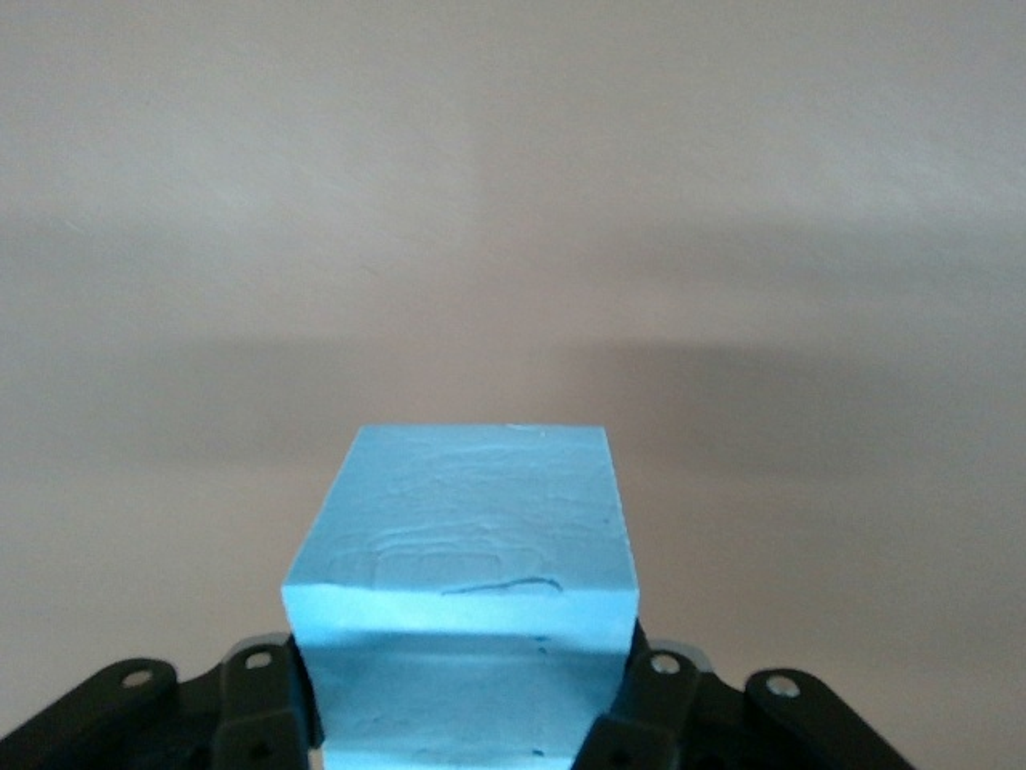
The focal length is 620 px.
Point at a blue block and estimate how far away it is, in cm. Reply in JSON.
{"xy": [460, 586], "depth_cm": 11.0}
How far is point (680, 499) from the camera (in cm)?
37.2
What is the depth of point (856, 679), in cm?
40.1
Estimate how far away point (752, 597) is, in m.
0.388
